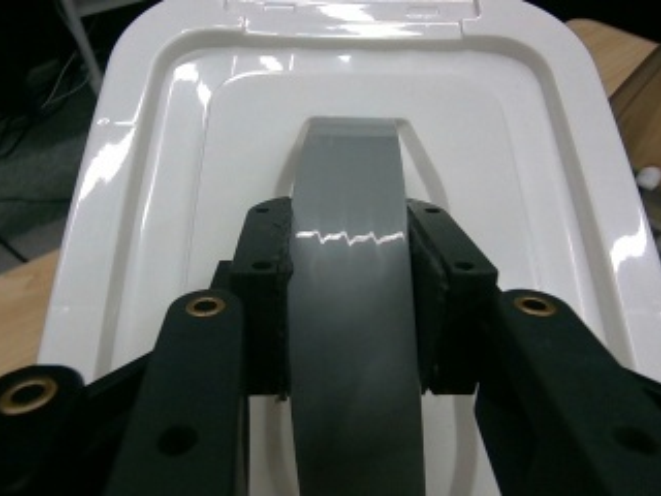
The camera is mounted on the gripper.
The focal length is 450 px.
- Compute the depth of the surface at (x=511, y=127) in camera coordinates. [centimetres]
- About 15.6cm.
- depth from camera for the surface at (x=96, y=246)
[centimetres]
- About 11.8cm.
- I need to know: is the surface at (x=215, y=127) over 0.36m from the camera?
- No.
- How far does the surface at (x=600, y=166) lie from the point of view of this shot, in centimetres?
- About 14.4cm.
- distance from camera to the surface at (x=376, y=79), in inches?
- About 6.4in.
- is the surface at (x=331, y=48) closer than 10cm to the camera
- No.
